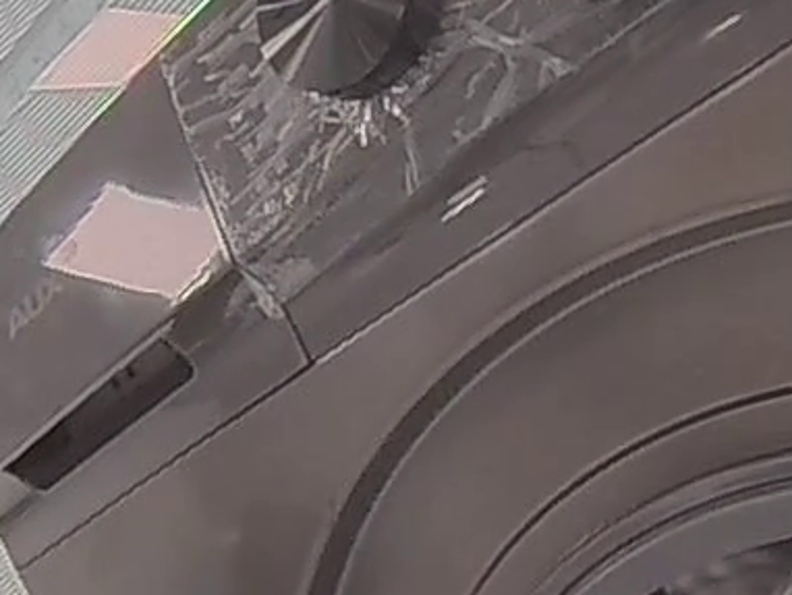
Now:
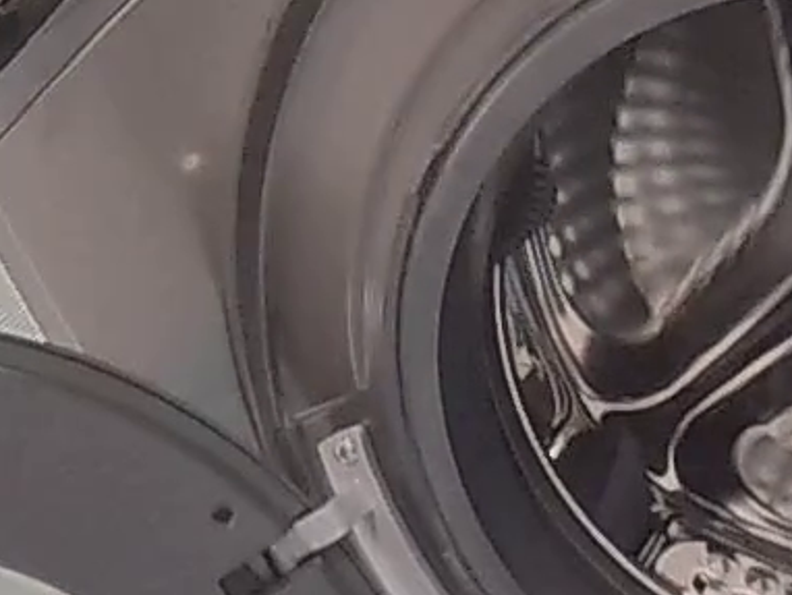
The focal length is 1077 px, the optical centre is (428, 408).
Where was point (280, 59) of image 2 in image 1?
[343, 531]
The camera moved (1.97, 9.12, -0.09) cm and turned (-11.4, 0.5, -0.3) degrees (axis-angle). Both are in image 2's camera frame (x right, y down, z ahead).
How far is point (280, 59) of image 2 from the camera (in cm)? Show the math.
Same point in image 1: (343, 531)
Lens distortion: too large to triangulate
Depth by eye ≈ 36.6 cm
